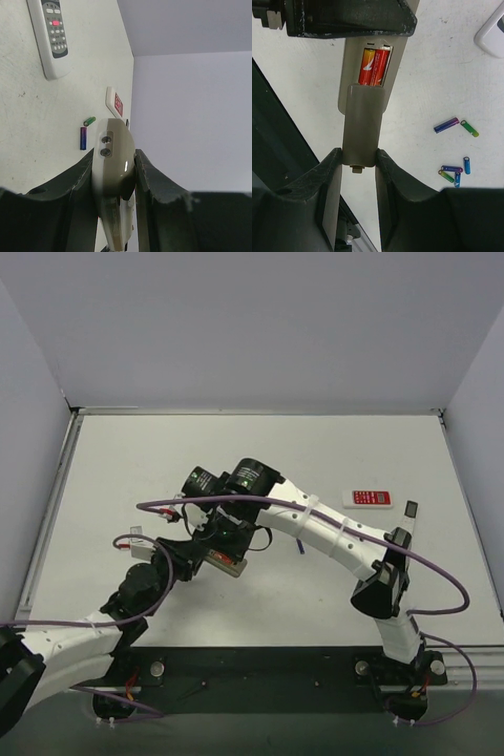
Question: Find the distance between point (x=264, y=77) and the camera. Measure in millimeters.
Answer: 301 millimeters

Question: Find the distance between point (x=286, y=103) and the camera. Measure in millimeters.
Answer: 327 millimeters

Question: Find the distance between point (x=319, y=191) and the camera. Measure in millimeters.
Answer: 68 millimeters

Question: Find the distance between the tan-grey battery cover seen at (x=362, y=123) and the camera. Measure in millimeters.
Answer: 134 millimeters

